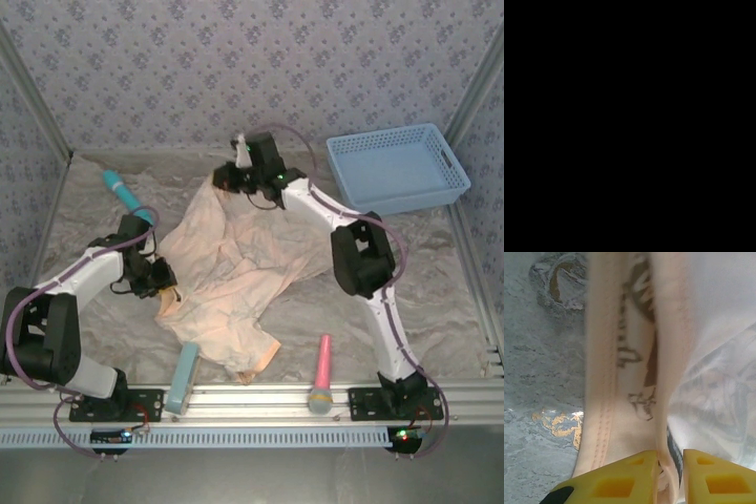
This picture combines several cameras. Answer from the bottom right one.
Along the gripper's pointing direction, the shirt at (652,349) lies ahead of the fingertips by 1.2 inches.
Relative to where the gripper currently aims, the shirt at (652,349) lies 0.3 inches left and 1.4 inches up.
